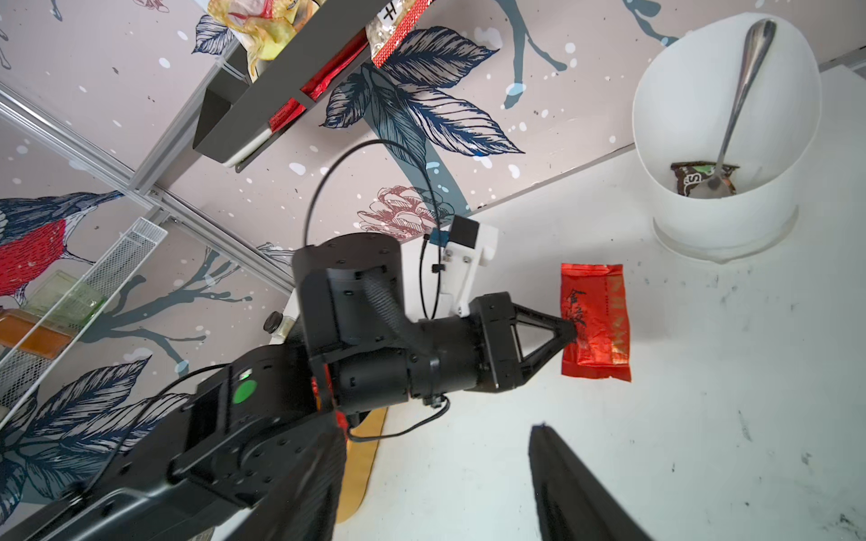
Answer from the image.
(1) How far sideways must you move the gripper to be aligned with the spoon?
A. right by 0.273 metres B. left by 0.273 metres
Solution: A
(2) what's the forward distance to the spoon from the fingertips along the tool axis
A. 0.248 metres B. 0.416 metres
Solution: A
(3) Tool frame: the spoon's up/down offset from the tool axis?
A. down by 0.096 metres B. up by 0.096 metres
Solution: B
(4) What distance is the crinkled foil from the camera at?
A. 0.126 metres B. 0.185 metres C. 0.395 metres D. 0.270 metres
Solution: D
